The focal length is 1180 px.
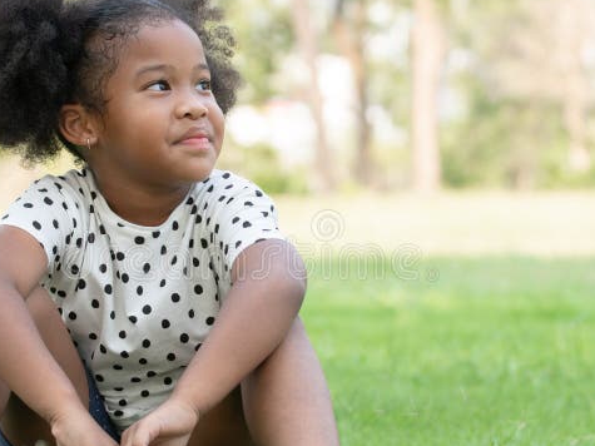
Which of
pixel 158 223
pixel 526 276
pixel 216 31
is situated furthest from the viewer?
pixel 526 276

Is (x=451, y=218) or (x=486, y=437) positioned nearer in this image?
(x=486, y=437)

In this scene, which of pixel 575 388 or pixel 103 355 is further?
pixel 575 388

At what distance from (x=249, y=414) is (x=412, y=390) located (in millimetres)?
1889

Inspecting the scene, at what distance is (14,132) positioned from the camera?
8.38ft

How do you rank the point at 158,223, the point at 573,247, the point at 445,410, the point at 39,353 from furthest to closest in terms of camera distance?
the point at 573,247
the point at 445,410
the point at 158,223
the point at 39,353

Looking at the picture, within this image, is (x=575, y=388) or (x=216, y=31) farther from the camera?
(x=575, y=388)

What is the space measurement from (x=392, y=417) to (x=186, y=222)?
1322mm

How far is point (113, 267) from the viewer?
91.2 inches

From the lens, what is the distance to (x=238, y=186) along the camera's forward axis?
7.72ft

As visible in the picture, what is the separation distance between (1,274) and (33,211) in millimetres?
195

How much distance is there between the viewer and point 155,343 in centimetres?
226

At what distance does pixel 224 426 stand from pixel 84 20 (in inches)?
35.2

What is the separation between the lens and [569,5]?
40.3m

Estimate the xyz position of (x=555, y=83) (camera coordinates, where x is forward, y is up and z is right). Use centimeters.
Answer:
(4048, 472, 872)

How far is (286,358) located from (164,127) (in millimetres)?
535

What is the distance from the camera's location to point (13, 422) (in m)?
2.21

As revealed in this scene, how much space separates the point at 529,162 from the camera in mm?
42671

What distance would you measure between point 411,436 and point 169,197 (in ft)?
3.93

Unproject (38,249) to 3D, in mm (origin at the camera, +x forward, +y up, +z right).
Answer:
(2177, -50, -481)

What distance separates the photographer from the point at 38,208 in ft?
7.32

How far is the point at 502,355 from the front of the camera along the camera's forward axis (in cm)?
459

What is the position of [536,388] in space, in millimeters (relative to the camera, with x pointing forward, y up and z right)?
(3905, -545, 784)
